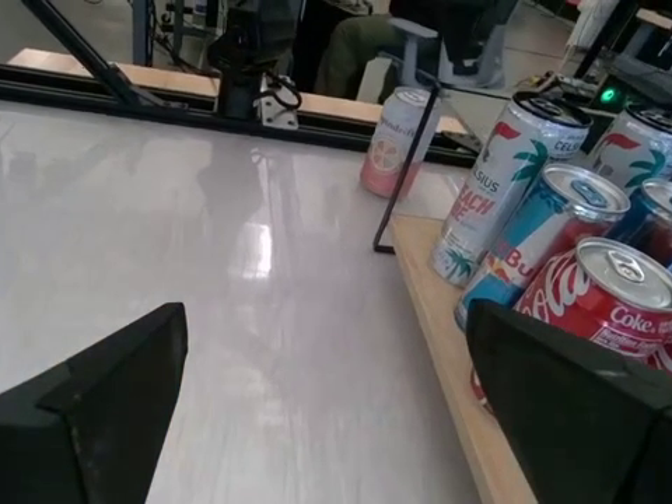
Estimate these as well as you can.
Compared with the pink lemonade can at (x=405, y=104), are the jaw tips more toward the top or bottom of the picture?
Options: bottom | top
bottom

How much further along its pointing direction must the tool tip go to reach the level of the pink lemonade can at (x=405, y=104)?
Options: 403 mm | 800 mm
403 mm

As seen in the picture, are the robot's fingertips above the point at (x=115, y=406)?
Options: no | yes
yes

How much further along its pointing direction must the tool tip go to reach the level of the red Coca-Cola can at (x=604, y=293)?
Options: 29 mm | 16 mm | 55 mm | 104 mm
104 mm

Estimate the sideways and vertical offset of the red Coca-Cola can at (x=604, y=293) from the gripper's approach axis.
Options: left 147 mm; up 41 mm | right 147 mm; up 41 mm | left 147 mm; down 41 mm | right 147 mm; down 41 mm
right 147 mm; down 41 mm

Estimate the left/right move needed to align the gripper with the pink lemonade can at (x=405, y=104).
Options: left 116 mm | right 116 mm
right 116 mm

